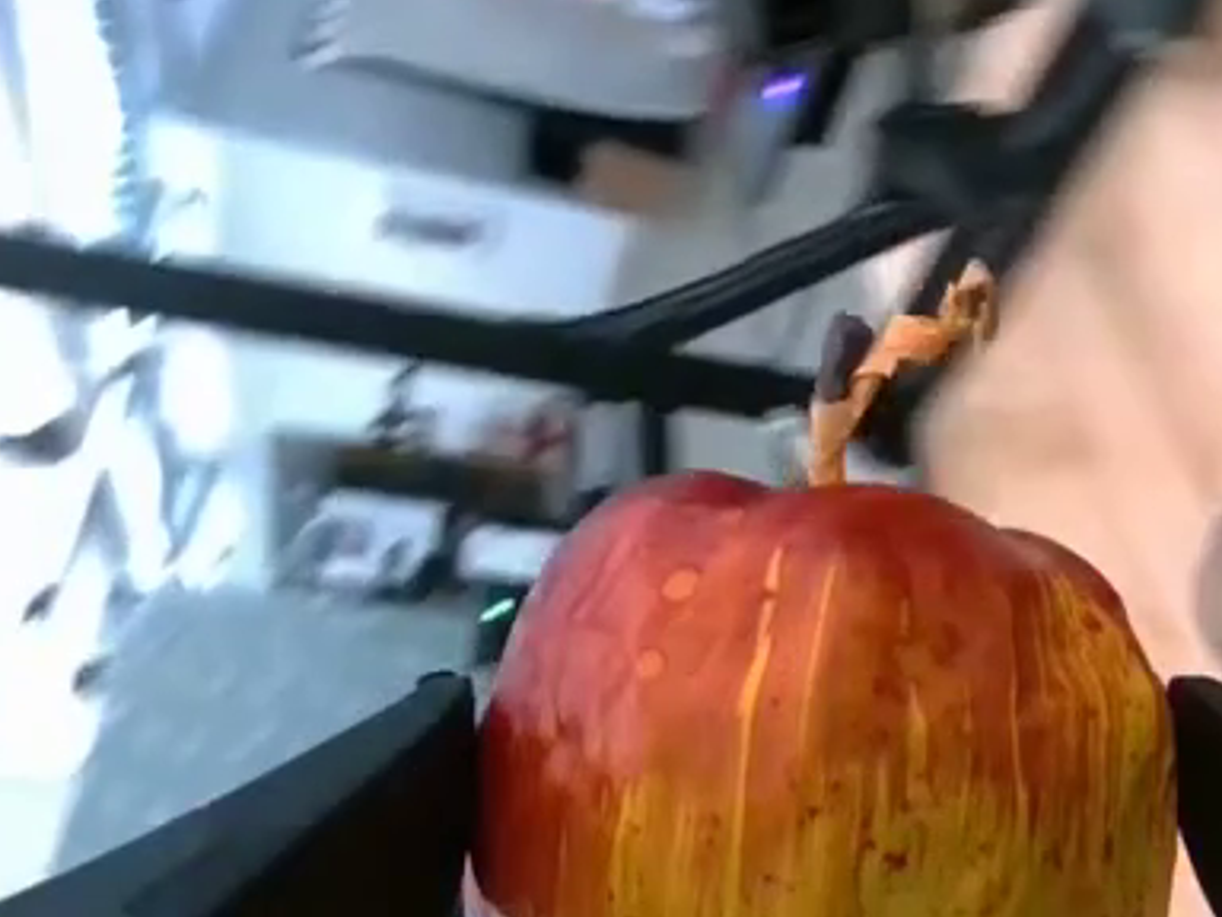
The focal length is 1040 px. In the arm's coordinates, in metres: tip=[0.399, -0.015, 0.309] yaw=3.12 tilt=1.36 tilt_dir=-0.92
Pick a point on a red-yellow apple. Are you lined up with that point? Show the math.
Red-yellow apple: pixel (809, 791)
Going straight down, the gripper lands at: (838, 712)
Offset right in the picture ≈ 0.019 m (measured parallel to the ground, though from here the point appears left of the landing spot)
Offset up in the picture ≈ -0.015 m
Picture right, in the arm's axes = (cos(yaw), sin(yaw)) = (cos(3.12), sin(3.12)) = (-1.000, 0.022)
Picture up, in the arm's axes = (-sin(yaw), cos(yaw)) = (-0.022, -1.000)
Move = offset right × picture right + offset up × picture up = 0.019 × (-1.000, 0.022) + (-0.015) × (-0.022, -1.000) = (-0.019, 0.015) m
Target = tip + move = (0.399, -0.015) + (-0.019, 0.015) = (0.380, 0.000) m
Distance to move = √((-0.019)² + 0.015²) = 0.024 m
Lined up (within 0.02 m)? 0.024 ≥ 0.02, so no
